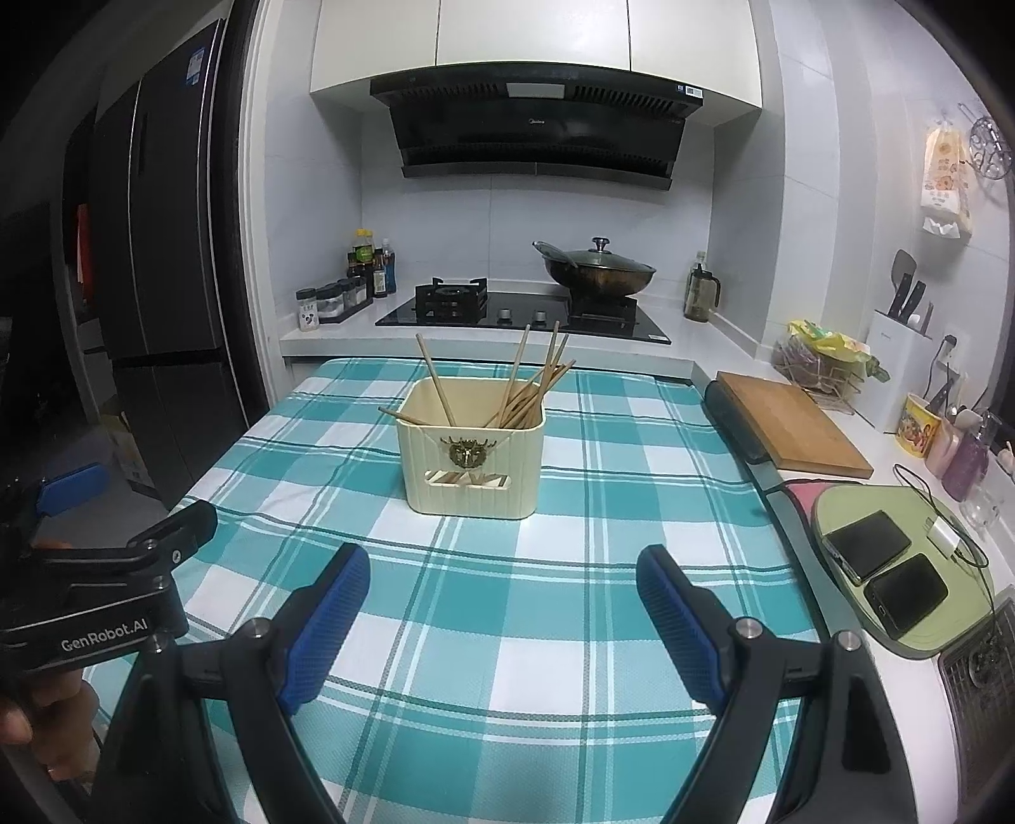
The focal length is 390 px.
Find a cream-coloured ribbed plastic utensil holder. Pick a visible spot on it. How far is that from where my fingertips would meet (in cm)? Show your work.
Where the fingertips would meet: at (504, 546), depth ≈ 12.9 cm
Cream-coloured ribbed plastic utensil holder: at (498, 464), depth ≈ 41.8 cm
Ahead = object depth - fingertip depth = 41.8 - 12.9 = 28.9 cm
Right of the fingertips ≈ -0.4 cm
Down from the fingertips ≈ -0.8 cm
Distance = √(ahead² + right² + down²) = √(28.9² + (-0.4)² + (-0.8)²) = 28.9 cm
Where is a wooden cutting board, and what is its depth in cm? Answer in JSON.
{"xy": [801, 438], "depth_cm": 47.7}
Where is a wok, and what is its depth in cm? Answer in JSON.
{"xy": [597, 270], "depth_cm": 89.2}
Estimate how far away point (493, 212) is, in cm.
119.2
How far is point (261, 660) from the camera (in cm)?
6.5
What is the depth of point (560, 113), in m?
0.832
